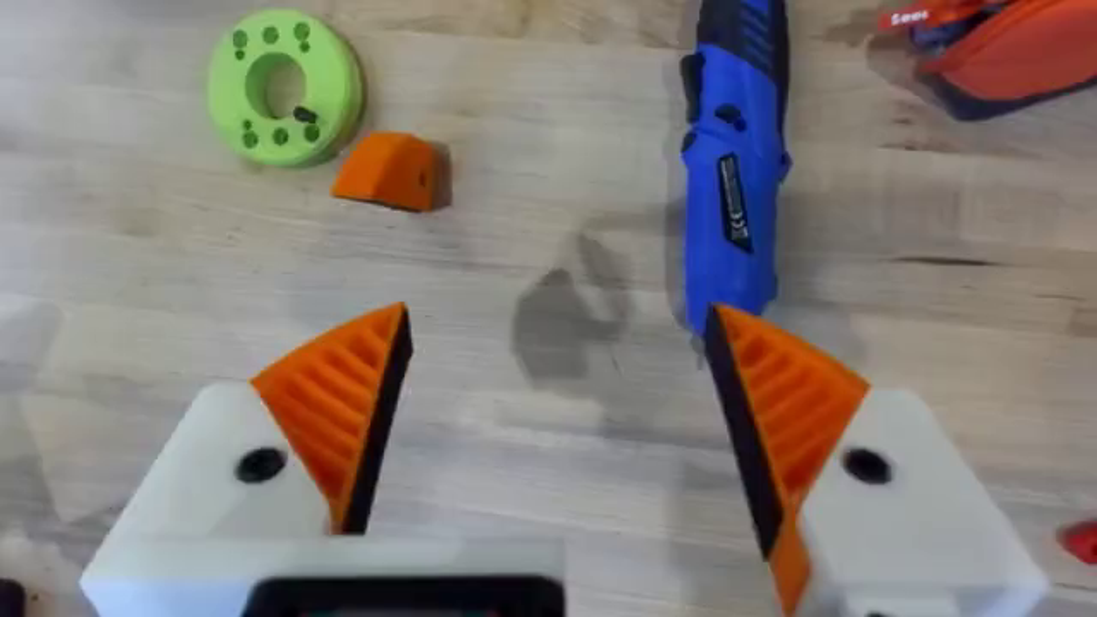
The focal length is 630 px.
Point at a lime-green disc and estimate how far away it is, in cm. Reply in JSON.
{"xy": [280, 36], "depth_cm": 35.5}
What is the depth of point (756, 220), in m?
0.314
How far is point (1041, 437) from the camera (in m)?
0.345
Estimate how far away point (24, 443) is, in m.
0.418
